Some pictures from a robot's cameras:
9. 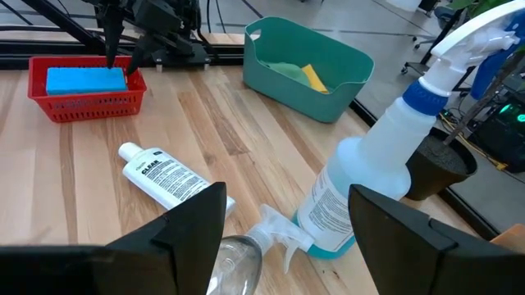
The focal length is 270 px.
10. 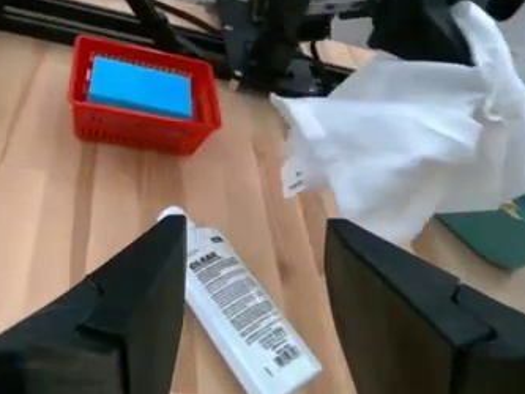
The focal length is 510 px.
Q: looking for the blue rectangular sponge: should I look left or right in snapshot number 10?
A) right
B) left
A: B)
